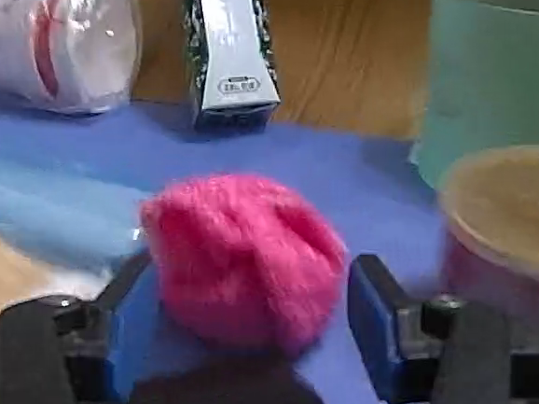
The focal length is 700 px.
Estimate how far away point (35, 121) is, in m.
0.398
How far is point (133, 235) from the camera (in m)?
0.236
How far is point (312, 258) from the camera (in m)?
0.212
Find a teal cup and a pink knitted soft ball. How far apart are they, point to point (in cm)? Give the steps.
Teal cup: at (515, 53), depth ≈ 29.4 cm
Pink knitted soft ball: at (251, 264), depth ≈ 20.5 cm
Difference in the image plane ≈ 13.8 cm
Depth difference = 29.4 - 20.5 = 8.9 cm
Total distance = sqrt(difference in the image plane^2 + depth difference^2) = sqrt(13.8^2 + 8.9^2) = 16.4 cm
